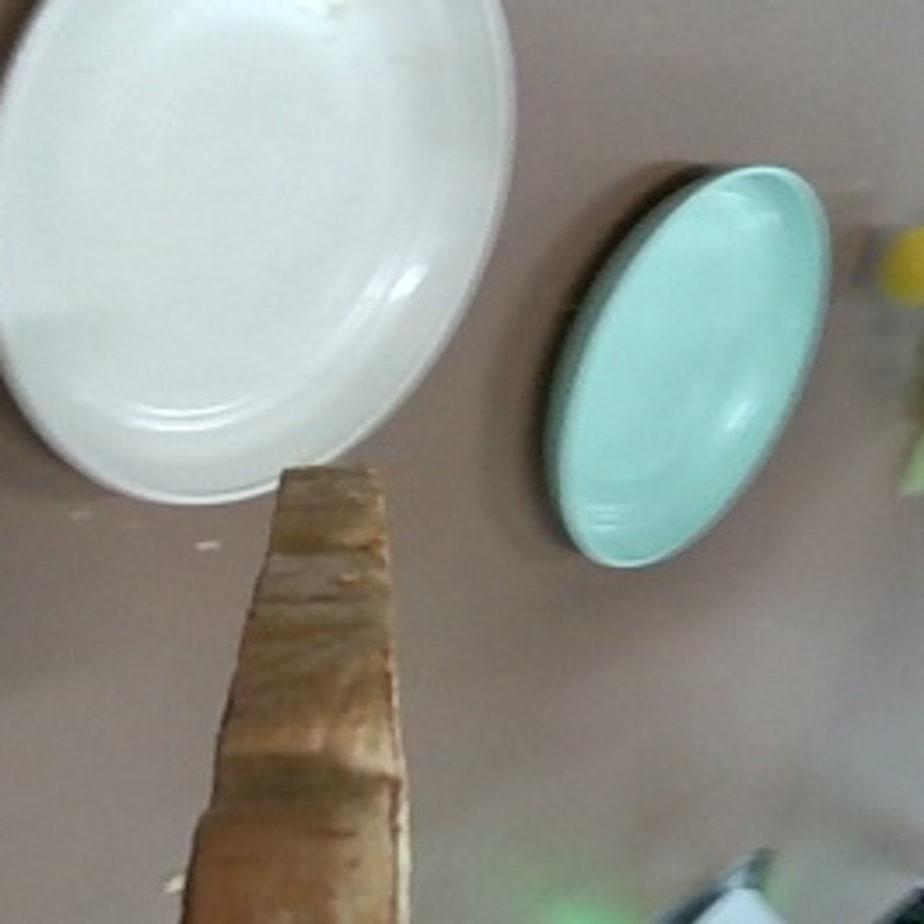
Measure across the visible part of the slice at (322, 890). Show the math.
Physical size: about 2.0 cm
Endpoints: (183, 890), (407, 890)
Apparent size = 407 - 183 = 224 px
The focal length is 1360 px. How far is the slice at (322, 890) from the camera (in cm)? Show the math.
Depth = focal length * physical size / apparent size = 1360 * 2.0 / 224 = 12.1 cm
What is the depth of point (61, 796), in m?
0.477
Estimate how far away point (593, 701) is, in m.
0.749
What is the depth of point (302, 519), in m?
0.187
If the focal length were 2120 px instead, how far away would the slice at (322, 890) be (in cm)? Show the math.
Depth = focal length * physical size / apparent size = 2120 * 2.0 / 224 = 18.9 cm
